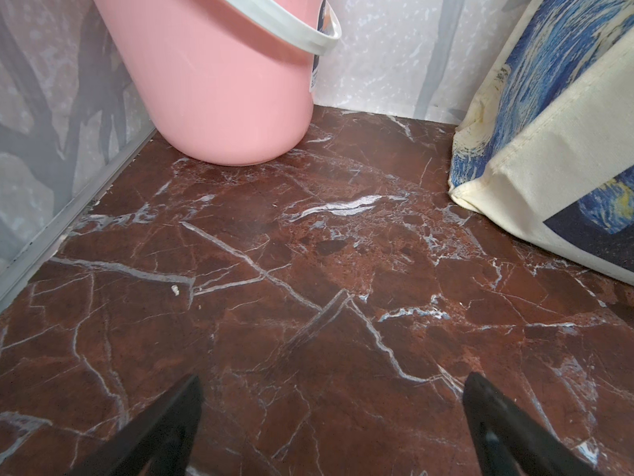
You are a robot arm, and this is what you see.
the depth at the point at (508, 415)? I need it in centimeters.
Approximately 6.7cm.
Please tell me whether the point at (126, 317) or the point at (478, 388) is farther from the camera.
My answer is the point at (126, 317).
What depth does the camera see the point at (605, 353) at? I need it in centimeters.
Looks like 18.6cm.
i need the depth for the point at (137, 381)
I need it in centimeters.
Roughly 16.1cm from the viewpoint.
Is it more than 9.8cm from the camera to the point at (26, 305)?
yes
